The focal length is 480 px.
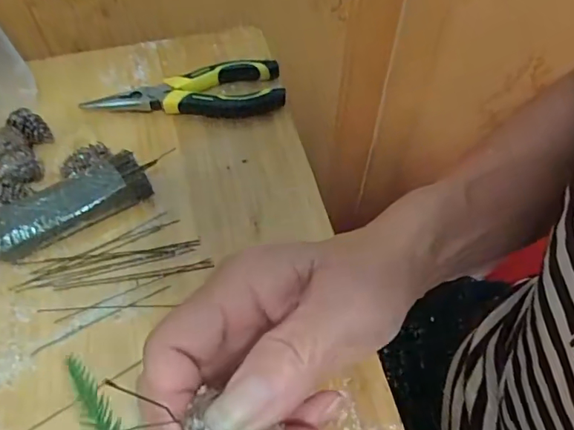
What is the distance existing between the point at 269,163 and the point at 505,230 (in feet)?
0.559

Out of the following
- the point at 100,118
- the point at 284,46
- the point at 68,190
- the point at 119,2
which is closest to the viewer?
the point at 68,190

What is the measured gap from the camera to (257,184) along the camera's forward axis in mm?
353

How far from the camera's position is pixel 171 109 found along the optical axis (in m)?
0.383

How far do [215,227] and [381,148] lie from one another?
19.14 inches

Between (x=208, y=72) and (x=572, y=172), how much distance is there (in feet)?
0.892

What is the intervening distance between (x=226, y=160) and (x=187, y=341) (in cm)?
21.2

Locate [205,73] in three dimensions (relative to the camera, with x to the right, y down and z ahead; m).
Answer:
(-0.067, -0.117, 0.392)

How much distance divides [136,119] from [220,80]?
0.251 ft

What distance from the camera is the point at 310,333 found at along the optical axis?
0.159m

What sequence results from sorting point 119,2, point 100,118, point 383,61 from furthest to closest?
point 383,61 → point 119,2 → point 100,118

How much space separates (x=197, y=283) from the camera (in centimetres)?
30.7

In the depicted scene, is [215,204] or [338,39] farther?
[338,39]

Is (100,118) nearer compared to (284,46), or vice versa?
(100,118)

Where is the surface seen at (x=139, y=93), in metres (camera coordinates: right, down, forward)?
(-0.119, -0.098, 0.382)

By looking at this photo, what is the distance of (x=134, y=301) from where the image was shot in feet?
0.973

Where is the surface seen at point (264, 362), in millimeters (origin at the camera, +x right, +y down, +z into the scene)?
(-7, 48, 154)

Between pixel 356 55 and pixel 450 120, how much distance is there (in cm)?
20.0

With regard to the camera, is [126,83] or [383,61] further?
[383,61]

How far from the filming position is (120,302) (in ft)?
0.970

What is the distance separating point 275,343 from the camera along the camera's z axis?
0.157 meters

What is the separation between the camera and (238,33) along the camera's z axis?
17.80 inches

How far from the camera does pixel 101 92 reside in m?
0.405
